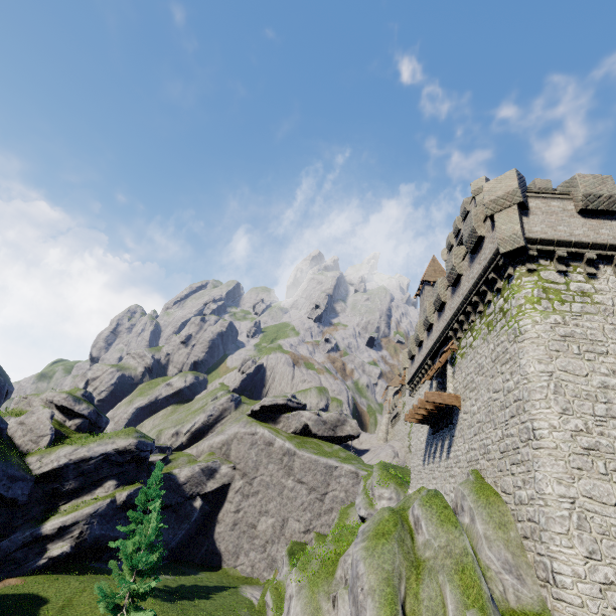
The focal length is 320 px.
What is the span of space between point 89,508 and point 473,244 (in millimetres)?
40868

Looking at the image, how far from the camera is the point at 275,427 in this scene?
52.3 meters

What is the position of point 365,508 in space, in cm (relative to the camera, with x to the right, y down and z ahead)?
(489, 1703, 2693)

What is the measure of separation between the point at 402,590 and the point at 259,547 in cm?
4070

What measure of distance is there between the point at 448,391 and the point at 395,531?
10351mm

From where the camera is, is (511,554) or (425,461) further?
(425,461)

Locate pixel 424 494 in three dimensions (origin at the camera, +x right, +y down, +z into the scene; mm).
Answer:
(4217, 6802, 11581)

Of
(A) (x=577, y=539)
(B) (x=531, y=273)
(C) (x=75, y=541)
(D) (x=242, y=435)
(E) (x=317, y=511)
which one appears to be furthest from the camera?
(D) (x=242, y=435)

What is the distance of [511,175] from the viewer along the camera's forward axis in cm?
1380

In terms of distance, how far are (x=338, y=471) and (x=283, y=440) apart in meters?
9.46

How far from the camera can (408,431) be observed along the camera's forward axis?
47879mm

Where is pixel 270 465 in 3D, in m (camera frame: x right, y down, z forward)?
(-5.33, 22.33, 45.03)

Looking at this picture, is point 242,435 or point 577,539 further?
point 242,435

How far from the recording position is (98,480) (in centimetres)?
3410

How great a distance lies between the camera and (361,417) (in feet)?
259

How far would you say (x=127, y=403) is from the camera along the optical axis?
227 feet

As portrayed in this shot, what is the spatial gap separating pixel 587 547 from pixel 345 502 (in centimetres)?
3538

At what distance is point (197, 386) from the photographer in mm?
79447

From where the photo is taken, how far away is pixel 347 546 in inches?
854

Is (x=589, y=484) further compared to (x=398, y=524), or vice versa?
(x=398, y=524)

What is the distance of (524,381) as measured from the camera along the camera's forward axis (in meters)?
11.0

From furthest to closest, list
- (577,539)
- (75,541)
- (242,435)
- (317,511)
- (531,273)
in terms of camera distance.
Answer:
(242,435)
(317,511)
(75,541)
(531,273)
(577,539)

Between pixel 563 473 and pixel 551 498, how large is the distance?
79cm
